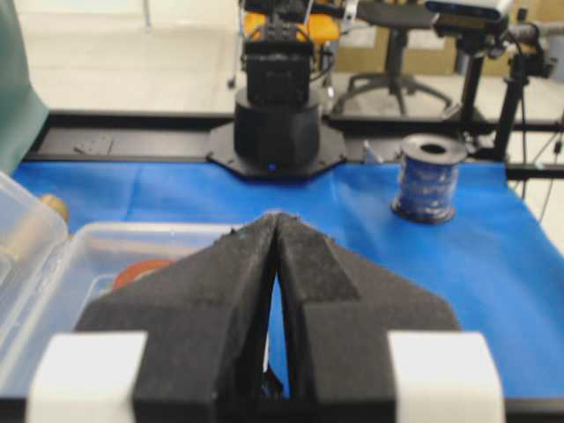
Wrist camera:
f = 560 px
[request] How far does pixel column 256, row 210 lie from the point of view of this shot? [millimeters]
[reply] 658 millimeters.
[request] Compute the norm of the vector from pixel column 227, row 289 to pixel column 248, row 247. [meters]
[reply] 0.027 meters.
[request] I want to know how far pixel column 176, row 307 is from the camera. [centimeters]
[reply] 9.2 centimeters.
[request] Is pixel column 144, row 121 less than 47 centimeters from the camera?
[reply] No.
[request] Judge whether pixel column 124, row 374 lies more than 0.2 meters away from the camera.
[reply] No.
